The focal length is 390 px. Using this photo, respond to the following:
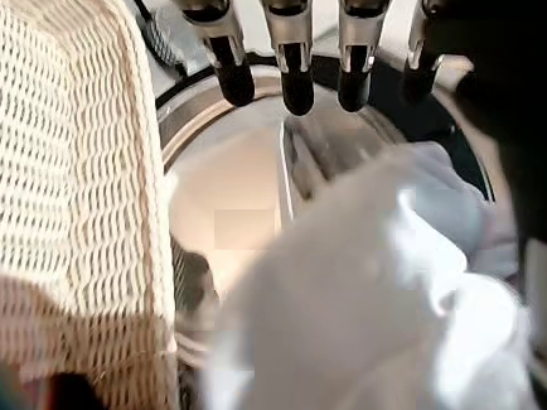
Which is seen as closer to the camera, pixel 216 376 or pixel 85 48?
pixel 216 376

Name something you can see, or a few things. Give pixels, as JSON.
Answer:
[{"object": "cloth", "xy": [396, 366]}]

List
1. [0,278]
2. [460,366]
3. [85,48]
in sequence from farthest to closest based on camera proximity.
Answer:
[85,48]
[0,278]
[460,366]

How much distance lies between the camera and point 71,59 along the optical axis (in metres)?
0.345

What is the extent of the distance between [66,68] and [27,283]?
0.178 metres

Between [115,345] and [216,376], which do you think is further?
[115,345]

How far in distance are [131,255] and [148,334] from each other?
58mm

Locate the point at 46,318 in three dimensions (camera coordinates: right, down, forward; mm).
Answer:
(-147, 74, 268)

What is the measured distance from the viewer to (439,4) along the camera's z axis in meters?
0.059

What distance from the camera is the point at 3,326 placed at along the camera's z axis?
0.798 ft

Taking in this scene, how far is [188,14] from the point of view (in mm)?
126

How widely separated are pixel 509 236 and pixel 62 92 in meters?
0.338

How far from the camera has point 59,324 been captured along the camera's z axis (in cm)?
27.5

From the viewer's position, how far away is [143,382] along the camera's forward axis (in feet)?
0.825

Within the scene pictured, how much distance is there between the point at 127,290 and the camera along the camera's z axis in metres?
0.279

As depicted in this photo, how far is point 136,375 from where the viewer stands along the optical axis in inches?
10.00

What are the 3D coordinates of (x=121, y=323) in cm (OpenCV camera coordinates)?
(-10.0, 7.9, 27.1)

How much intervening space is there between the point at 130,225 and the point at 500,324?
0.799 feet
